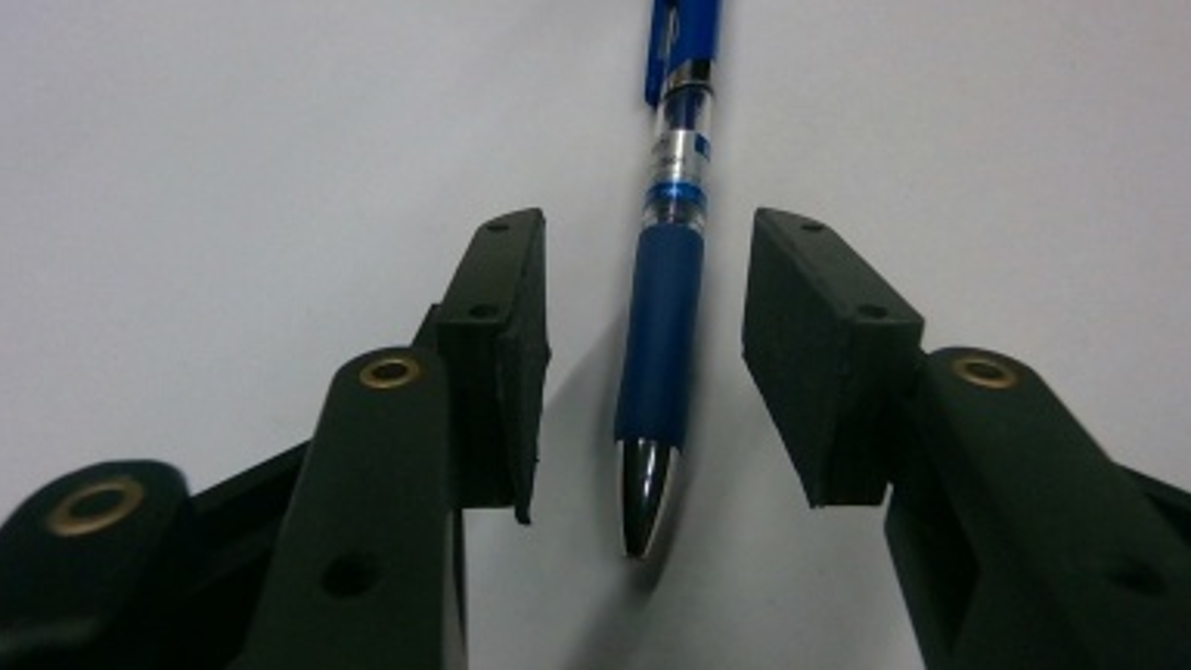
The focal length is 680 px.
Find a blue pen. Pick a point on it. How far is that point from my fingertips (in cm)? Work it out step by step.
Where the fingertips would meet: pixel (661, 310), depth ≈ 11.2 cm
Blue pen: pixel (686, 1), depth ≈ 14.8 cm
Forward = object depth - fingertip depth = 14.8 - 11.2 = 3.6 cm
Right of the fingertips ≈ 0.9 cm
Down from the fingertips ≈ -6.7 cm
Total distance = sqrt(forward^2 + right^2 + down^2) = sqrt(3.6^2 + 0.9^2 + (-6.7)^2) = 7.7 cm
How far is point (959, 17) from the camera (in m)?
0.15
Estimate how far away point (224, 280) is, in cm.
13.0
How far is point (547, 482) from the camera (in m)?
0.11
